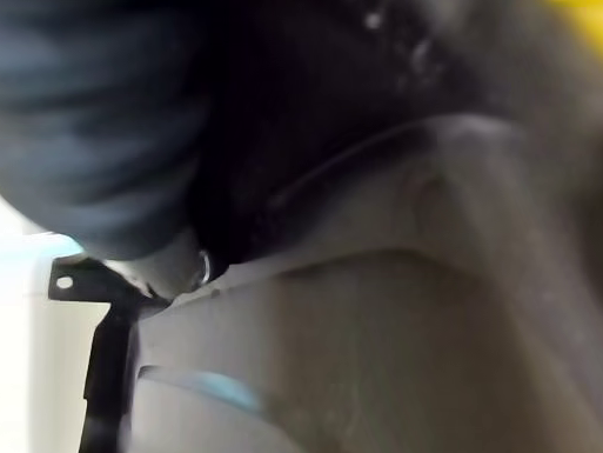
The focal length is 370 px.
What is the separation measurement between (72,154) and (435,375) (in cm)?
9.9

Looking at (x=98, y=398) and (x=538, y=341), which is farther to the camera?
(x=98, y=398)

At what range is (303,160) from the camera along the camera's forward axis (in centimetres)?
12.1

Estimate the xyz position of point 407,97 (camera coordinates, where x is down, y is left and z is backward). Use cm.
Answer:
(-3.8, -3.1, -11.5)

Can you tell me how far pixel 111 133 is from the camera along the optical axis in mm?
71

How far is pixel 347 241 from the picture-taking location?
117 millimetres

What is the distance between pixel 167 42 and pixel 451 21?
0.08 m

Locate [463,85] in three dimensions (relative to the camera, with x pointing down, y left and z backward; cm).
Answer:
(-4.0, -4.5, -11.0)

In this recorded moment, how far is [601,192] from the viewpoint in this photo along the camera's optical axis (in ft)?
0.31

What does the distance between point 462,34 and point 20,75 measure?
0.345ft

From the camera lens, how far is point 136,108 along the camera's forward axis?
0.235 ft

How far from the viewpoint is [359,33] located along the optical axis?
0.356ft

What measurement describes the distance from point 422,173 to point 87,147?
89mm

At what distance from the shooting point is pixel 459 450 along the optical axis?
0.09 meters

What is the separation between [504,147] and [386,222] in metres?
0.04

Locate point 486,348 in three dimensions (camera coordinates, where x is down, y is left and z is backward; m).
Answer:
(0.031, -0.046, -0.097)

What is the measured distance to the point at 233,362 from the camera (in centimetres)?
11.7

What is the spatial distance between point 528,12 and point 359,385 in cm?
10.8

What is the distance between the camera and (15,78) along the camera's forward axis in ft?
0.19
